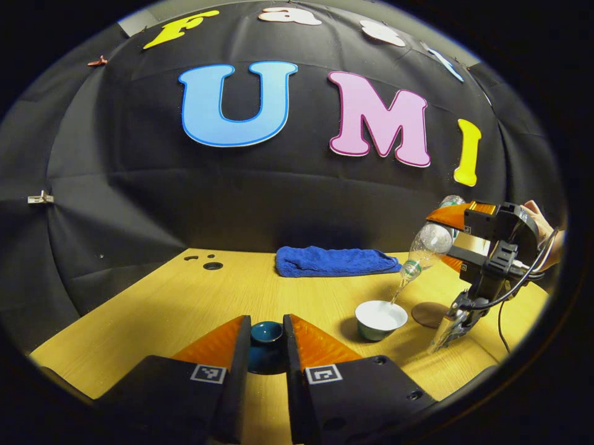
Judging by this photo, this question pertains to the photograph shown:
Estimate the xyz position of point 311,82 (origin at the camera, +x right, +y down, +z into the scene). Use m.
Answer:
(0.063, -0.436, 0.417)

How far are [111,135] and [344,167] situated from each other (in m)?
0.72

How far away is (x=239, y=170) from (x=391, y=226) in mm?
507

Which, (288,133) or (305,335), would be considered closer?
(305,335)

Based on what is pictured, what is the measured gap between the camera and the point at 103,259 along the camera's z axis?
1.357 ft

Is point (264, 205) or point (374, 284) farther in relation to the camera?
point (264, 205)

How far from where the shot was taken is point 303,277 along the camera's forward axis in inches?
18.63

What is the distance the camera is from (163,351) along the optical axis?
0.505 feet

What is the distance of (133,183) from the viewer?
435 mm

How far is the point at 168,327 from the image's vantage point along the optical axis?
0.679ft

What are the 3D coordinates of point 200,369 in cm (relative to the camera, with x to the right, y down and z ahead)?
(-3.8, 7.3, 5.5)

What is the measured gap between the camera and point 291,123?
455mm

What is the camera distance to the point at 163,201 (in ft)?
1.60

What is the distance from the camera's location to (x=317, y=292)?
15.45 inches

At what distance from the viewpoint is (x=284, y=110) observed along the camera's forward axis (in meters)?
0.44

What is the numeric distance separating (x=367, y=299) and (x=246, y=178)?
440mm

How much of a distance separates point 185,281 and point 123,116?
0.60 metres

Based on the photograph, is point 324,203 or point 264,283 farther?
point 324,203

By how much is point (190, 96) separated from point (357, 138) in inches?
18.55

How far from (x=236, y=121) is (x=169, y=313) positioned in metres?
0.51

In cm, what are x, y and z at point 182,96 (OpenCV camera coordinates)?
(-28.8, -40.2, 36.7)
